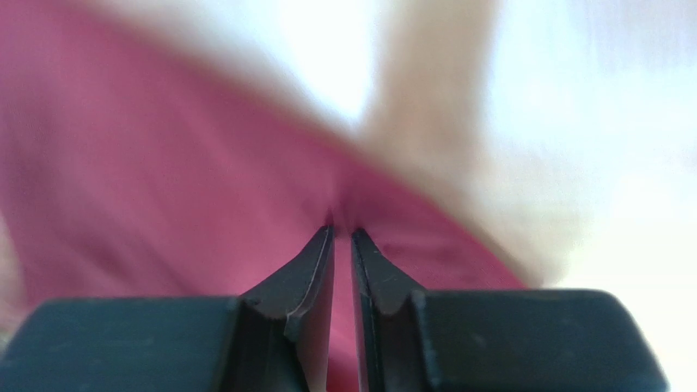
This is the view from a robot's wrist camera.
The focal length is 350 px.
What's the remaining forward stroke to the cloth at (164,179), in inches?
1.0 inches ahead.
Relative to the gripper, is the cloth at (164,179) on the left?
Yes.
